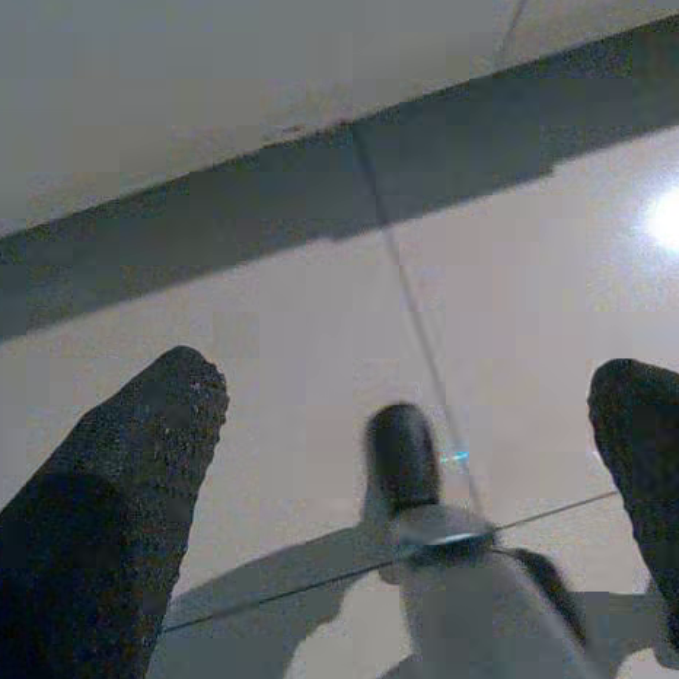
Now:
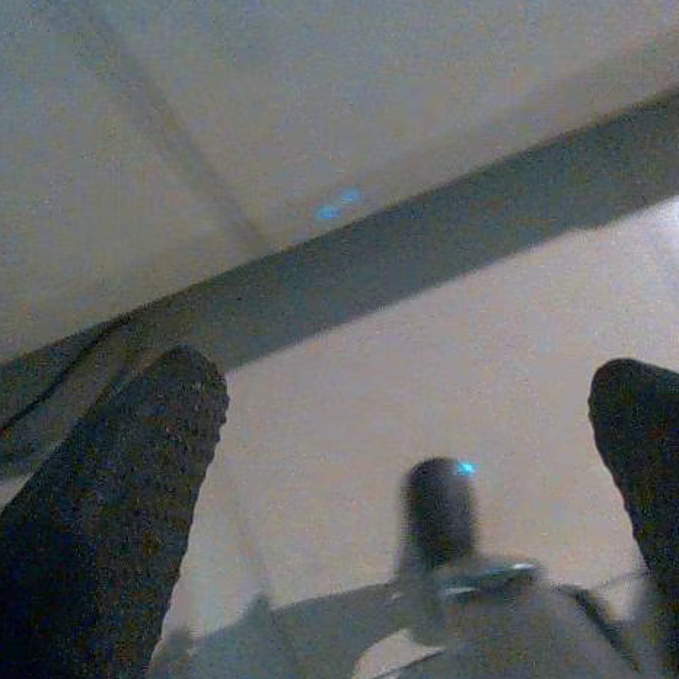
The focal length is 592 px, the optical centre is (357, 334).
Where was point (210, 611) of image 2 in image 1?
out of view
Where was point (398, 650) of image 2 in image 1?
hidden
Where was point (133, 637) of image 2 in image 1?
on the gripper
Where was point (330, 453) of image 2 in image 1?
hidden
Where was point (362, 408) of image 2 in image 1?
hidden
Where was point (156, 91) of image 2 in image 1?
out of view
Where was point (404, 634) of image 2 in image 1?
hidden
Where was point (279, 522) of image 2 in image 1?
hidden
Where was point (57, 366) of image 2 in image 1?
out of view
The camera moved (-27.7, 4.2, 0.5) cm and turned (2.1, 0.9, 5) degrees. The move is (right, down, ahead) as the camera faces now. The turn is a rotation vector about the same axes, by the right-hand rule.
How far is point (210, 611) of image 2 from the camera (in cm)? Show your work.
Match in image 1: out of view, so can't triangulate
Depth ~ 63.7 cm
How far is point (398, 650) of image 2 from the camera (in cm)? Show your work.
Match in image 1: hidden, so can't triangulate
Depth ~ 62.4 cm
